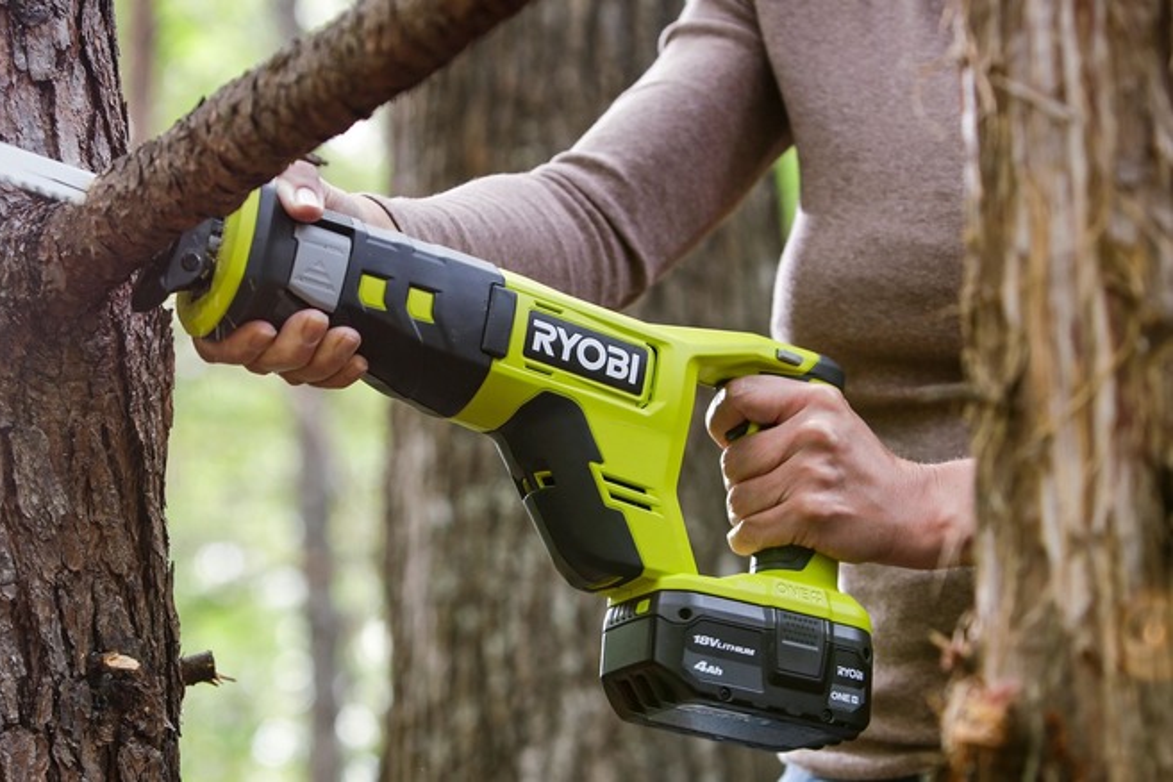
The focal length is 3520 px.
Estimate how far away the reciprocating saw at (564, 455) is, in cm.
167.4
